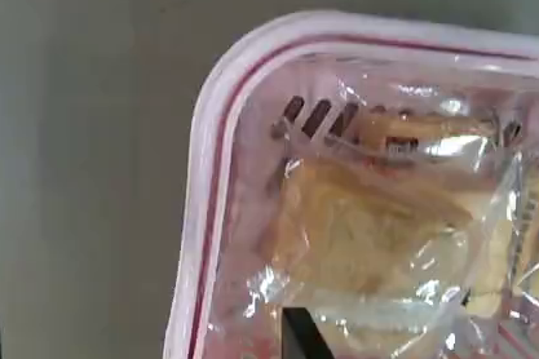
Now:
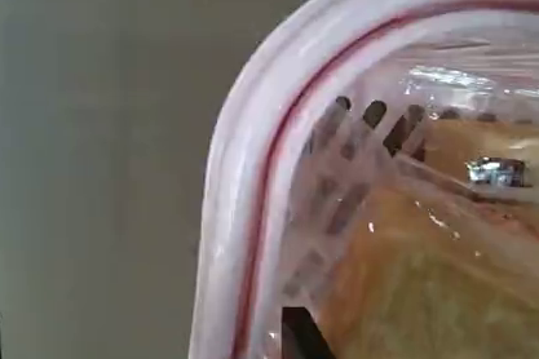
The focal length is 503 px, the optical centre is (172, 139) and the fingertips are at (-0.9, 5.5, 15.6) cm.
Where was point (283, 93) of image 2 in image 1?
[228, 89]
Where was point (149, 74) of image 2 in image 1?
[153, 81]
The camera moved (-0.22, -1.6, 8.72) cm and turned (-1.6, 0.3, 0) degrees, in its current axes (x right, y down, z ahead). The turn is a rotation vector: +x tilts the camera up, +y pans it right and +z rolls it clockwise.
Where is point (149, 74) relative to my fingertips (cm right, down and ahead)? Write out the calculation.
In image 1: (153, 81)
Lens distortion: small
Without the rotation = (153, 81) rotated by (1.6, -0.3, 0) degrees = (150, 67)
Shift in y = 67 - 74 = -7 px, too small to triangulate
Depth ≈ 24.6 cm
Right of the camera = (x - centre x) × depth / focal length = (149 - 172) × 24.6 / 503 = -1.1 cm
Down from the camera = (y - centre y) × depth / focal length = (74 - 139) × 24.6 / 503 = -3.2 cm
From the fingertips = (right, down, depth) - fingertips = (-1.1, -3.2, 24.6) - (-0.9, 5.5, 15.6) = (-0.2, -8.7, 9.0) cm
If I closed now, would that point be between the fingertips? no
